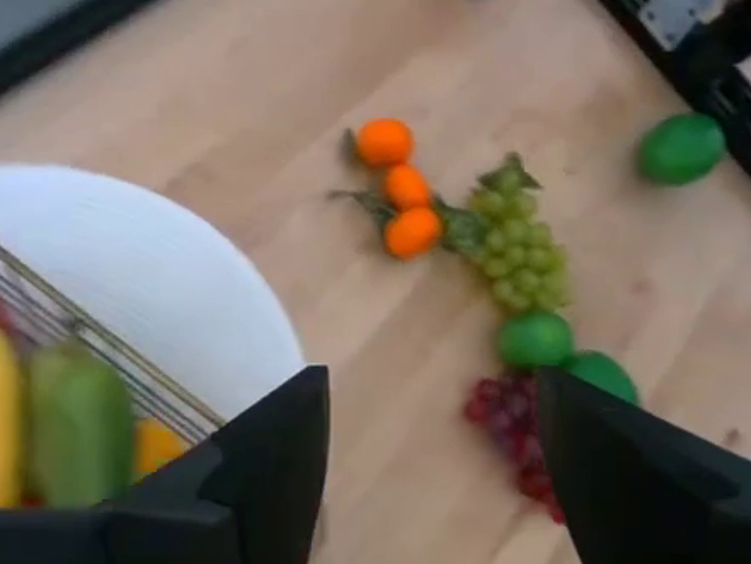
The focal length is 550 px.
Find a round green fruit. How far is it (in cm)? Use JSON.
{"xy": [683, 145], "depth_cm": 50.9}
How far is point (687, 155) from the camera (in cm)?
50.9
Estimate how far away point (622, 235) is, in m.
0.535
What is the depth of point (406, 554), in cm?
41.0
